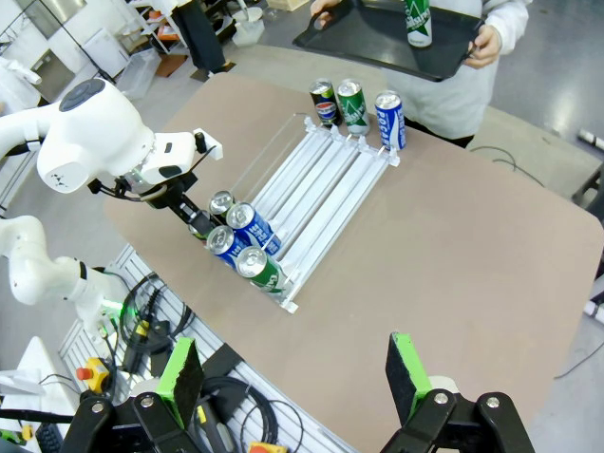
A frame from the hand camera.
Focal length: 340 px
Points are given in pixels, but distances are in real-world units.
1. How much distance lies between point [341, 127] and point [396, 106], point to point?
About 201 millimetres.
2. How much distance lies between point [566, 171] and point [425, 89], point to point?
About 1278 millimetres.
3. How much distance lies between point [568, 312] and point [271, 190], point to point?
About 648 millimetres.
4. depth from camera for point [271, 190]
About 755 millimetres.
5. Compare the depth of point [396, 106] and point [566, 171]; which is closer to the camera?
Point [396, 106].
